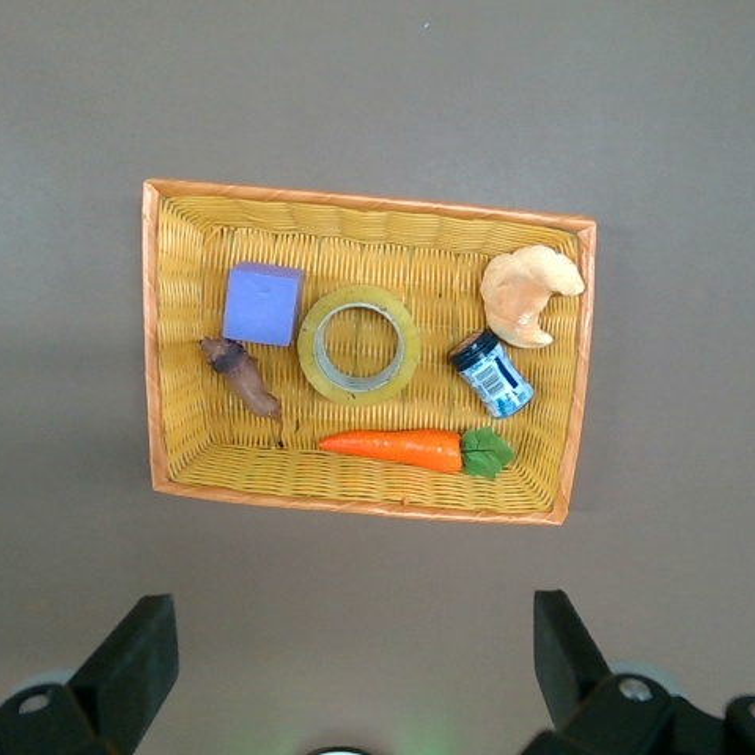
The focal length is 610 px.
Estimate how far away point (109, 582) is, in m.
0.633
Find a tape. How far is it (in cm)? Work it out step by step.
Position in the image: (346, 389)
Edges: (298, 346), (419, 346)
Size in the image = 419 − 298 = 121 px
Actual size ≈ 11.0 cm
Depth = focal length × actual size / size in the image = 610 × 11.0 / 121 = 55.5 cm
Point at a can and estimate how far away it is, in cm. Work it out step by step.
Position in the image: (478, 357)
Edges: (466, 338), (520, 410)
Size in the image = √((520 − 466)² + (410 − 338)²) = 90 px
Actual size ≈ 8.2 cm
Depth = focal length × actual size / size in the image = 610 × 8.2 / 90 = 55.6 cm
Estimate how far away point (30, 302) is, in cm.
58.4
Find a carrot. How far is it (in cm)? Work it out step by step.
Position in the image: (433, 449)
Edges: (330, 436), (461, 453)
Size in the image = √((461 − 330)² + (453 − 436)²) = 132 px
Actual size ≈ 13.0 cm
Depth = focal length × actual size / size in the image = 610 × 13.0 / 132 = 60.1 cm
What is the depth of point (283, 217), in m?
0.540
